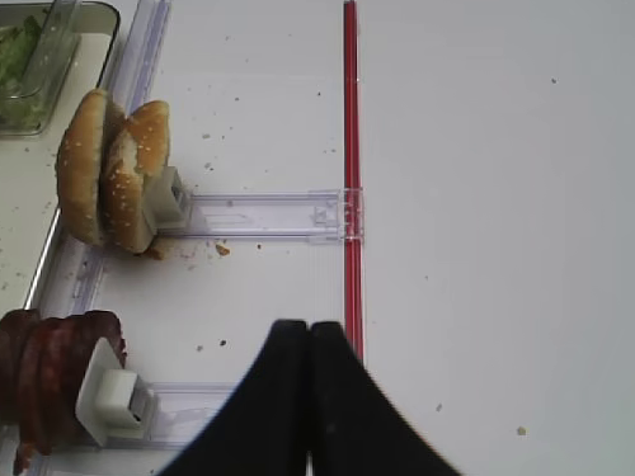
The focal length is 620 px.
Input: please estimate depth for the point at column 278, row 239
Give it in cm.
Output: 38.0 cm.
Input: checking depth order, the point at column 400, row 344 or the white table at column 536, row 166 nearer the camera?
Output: The point at column 400, row 344.
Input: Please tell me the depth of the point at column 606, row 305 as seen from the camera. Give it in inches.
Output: 13.8 in.
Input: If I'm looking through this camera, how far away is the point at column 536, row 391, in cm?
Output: 32.8 cm.
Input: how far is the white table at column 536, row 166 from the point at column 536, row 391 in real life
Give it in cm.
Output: 14.8 cm.
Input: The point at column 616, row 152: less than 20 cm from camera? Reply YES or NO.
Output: NO.
